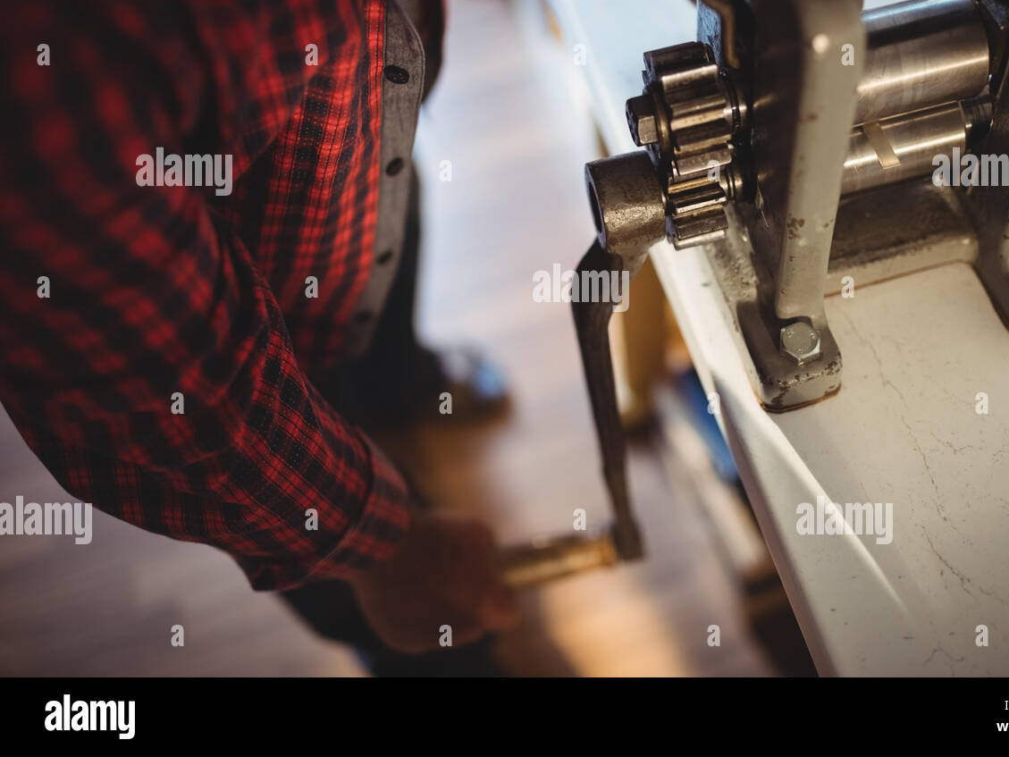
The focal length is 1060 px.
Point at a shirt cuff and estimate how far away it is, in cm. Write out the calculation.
Location: (370, 524)
Edge pixels: (340, 578), (398, 471)
Apparent size = √((398 − 340)² + (578 − 471)²) = 122 px
True size ≈ 10.0 cm
Depth = focal length × true size / apparent size = 1060 × 10.0 / 122 = 86.9 cm
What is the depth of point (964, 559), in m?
0.679
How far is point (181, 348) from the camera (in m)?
0.663
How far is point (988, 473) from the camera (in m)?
0.704
